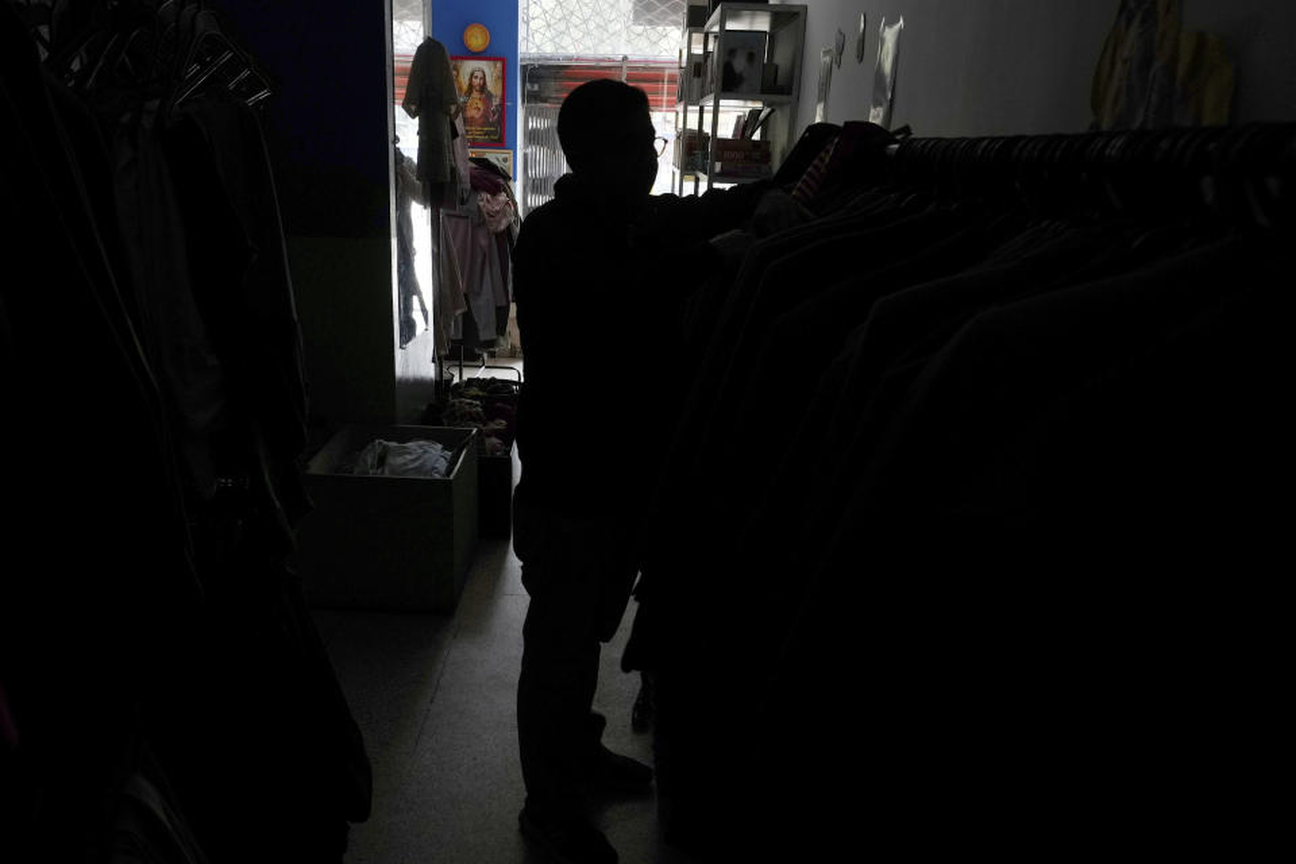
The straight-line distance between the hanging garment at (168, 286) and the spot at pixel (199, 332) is 0.10 m.
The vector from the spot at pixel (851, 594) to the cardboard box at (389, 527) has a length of 2.28 m.
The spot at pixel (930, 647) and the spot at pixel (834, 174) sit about 1.07 m from each other.
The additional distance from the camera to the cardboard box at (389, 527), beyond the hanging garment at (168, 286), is 1.37 m.
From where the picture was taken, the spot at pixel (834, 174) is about 2.23 m away.
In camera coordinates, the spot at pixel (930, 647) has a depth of 1.47 m.
